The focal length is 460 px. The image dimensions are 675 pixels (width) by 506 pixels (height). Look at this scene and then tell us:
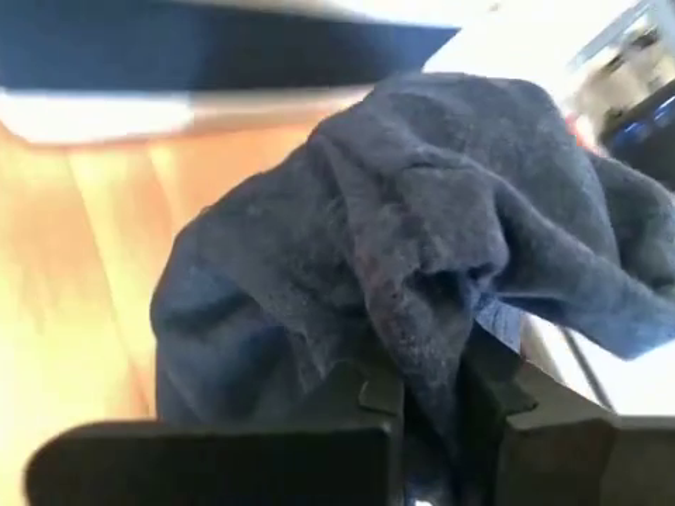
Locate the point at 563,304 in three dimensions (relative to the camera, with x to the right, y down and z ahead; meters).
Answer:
(0.047, 0.011, 0.092)

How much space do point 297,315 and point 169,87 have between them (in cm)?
15.9

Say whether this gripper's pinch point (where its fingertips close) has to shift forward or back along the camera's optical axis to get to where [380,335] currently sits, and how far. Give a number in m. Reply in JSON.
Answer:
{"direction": "back", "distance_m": 0.024}

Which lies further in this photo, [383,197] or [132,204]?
[132,204]

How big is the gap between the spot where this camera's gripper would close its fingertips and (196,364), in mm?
54

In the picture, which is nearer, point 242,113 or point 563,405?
point 563,405

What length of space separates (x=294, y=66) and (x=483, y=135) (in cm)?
15.8

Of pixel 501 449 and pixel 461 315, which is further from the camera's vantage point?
pixel 461 315

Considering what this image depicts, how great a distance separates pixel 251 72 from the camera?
0.22 metres

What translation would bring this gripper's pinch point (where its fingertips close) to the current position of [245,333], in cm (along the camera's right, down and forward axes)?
(-4.1, 0.0, 0.0)

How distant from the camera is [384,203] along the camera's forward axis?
0.09 metres

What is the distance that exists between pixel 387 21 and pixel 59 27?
13.9 centimetres

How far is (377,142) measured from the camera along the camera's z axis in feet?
0.32

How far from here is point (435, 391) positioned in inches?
3.01

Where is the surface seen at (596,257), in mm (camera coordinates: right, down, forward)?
(54, 1, 90)

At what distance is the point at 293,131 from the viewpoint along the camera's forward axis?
29.5cm

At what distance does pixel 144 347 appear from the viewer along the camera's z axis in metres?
0.20

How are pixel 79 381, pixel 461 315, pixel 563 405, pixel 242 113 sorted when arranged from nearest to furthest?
pixel 563 405 < pixel 461 315 < pixel 79 381 < pixel 242 113

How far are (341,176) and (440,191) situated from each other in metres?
0.02

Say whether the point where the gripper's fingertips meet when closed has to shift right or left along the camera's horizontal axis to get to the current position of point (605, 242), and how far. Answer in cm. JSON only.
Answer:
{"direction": "right", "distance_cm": 3.8}

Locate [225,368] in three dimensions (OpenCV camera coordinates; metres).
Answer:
(-0.027, 0.028, 0.112)

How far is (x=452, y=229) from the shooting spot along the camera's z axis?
85 millimetres

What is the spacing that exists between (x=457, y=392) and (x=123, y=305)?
0.554 feet

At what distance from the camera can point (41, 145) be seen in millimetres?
218

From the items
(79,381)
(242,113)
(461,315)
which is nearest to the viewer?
(461,315)

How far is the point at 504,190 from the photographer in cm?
9.1

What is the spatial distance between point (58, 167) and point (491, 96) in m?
0.20
